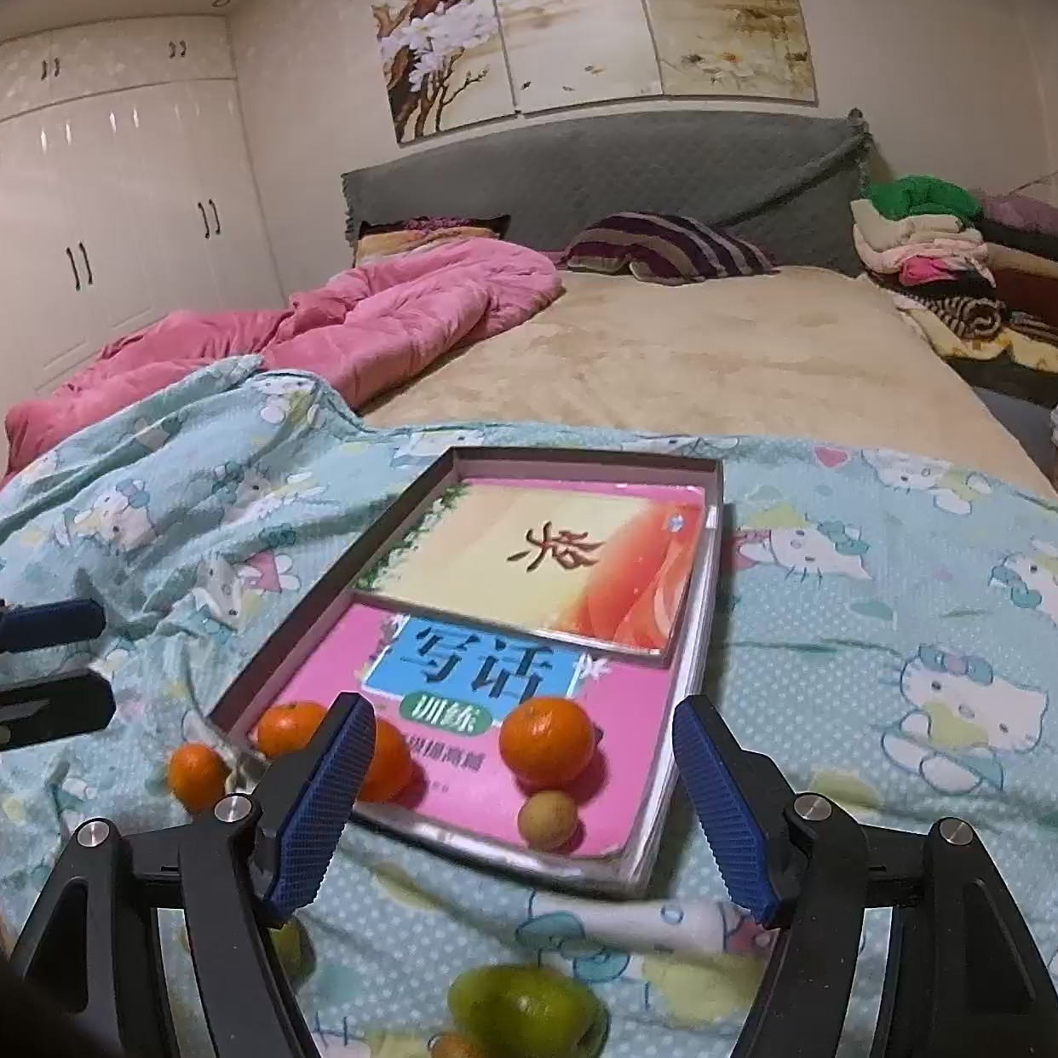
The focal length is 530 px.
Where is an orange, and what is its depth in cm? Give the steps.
Position in the image: (549, 733)
Edges: (514, 773), (580, 708)
Apparent span = sqrt((580 - 514)^2 + (773 - 708)^2) = 93 px
Physical span: about 3.8 cm
Distance = focal length * physical span / apparent span = 530 * 3.8 / 93 = 21.7 cm
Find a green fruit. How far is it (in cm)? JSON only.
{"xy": [526, 997], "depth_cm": 12.2}
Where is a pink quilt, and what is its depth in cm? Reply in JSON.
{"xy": [375, 324], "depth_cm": 73.1}
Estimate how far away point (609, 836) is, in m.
0.189
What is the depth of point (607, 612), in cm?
28.4
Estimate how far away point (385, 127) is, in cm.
173.6
